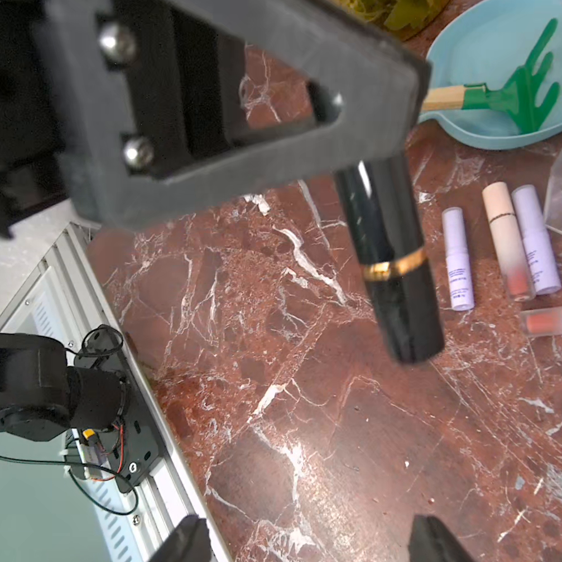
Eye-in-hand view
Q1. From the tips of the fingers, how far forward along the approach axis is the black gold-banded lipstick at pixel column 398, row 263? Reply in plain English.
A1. Depth-wise, along the approach, the black gold-banded lipstick at pixel column 398, row 263 lies in front of the fingers by 3.6 centimetres.

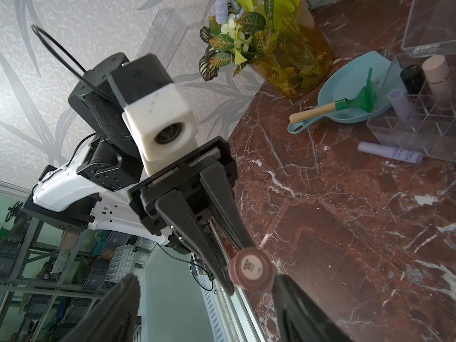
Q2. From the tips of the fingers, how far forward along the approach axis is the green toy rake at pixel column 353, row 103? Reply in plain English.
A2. Depth-wise, along the approach, the green toy rake at pixel column 353, row 103 lies in front of the fingers by 33.8 centimetres.

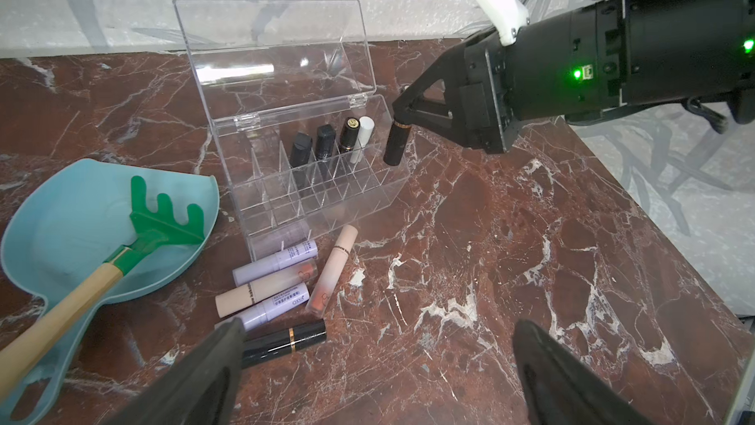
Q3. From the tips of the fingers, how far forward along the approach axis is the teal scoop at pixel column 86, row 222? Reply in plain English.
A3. Depth-wise, along the approach, the teal scoop at pixel column 86, row 222 lies in front of the fingers by 15.1 centimetres.

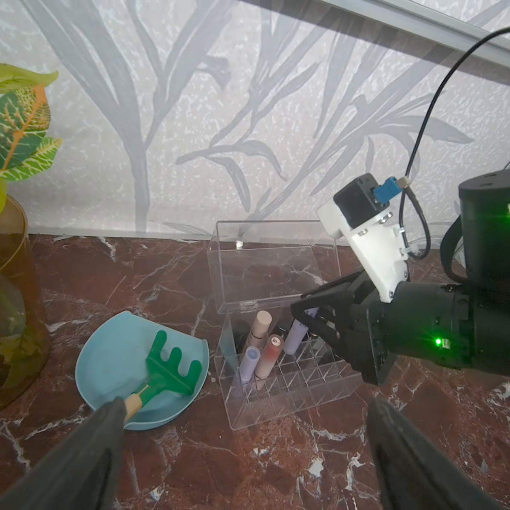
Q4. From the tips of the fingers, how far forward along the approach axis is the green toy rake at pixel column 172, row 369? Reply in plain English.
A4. Depth-wise, along the approach, the green toy rake at pixel column 172, row 369 lies in front of the fingers by 18.6 centimetres.

